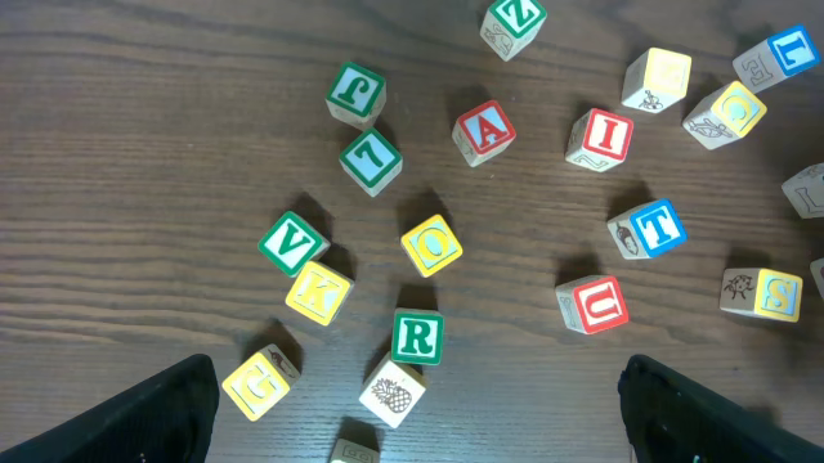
How far do I need to slide sideways to line up with the pineapple-picture cube near 393,391? Tell me briefly. Just about 1.2 cm left.
Tell me the up/down offset of the pineapple-picture cube near 393,391 relative to the end effector's line of sight in the wrist image. Tell me briefly. Just 12.3 cm down.
Before grasping the red-framed cube near 484,134, what lateral and vertical alignment move is needed? Answer in a sentence. Adjust 4.5 cm right and 1.0 cm up.
What's the forward offset of the pineapple-picture cube near 393,391 from the fingertips along the tool axis? Tell me briefly. Around 11.1 cm to go.
If the hand keeps moving straight where it points, how far until the fingertips are level with the red-framed cube near 484,134? Tell me briefly. About 19.8 cm along the axis.
The yellow cube near 430,243, left or right of the fingertips, and how much? Tell me briefly. About 1.0 cm right.
What's the forward offset of the yellow cube near 430,243 from the fingertips along the tool axis? Tell me briefly. About 15.9 cm along the axis.
